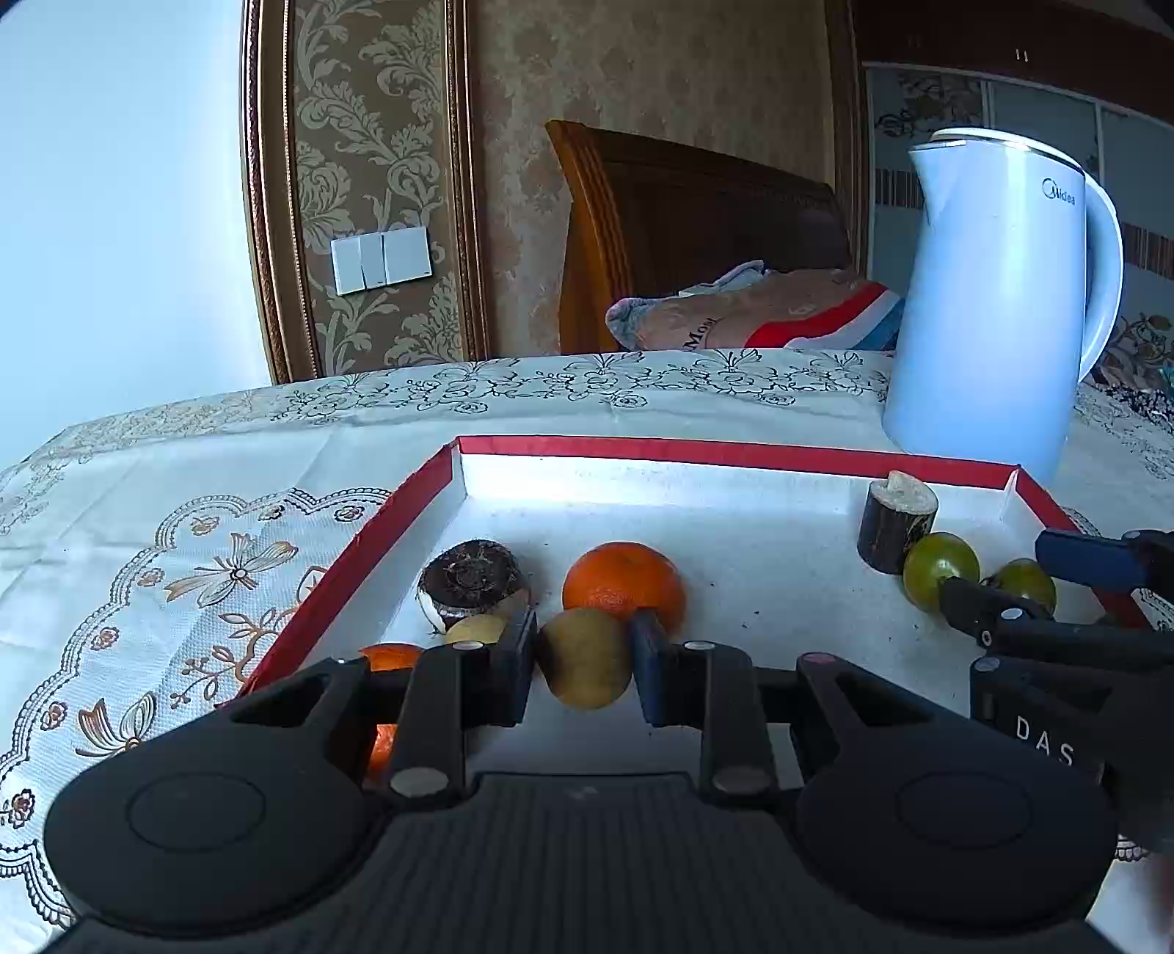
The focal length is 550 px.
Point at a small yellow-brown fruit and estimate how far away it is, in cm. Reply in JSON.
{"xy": [585, 657], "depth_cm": 13.1}
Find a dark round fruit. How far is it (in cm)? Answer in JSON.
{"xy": [474, 580], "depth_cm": 19.5}
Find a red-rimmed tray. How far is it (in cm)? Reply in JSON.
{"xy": [734, 453], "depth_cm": 26.5}
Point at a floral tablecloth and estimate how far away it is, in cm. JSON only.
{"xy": [184, 514], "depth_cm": 28.8}
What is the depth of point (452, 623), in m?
0.18
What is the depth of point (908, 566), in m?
0.20
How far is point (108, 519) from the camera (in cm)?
28.2
